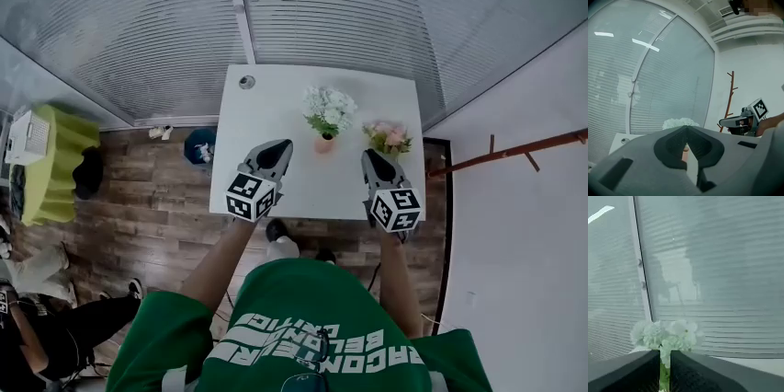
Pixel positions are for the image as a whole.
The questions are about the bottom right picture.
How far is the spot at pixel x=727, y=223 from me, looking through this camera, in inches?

18.9 in.

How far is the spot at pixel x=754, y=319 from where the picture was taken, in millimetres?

522 mm.

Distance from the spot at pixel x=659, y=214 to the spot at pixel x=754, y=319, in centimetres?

57.5 cm.

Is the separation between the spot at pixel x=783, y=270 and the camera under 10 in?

No.

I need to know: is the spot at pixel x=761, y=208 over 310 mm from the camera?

Yes.

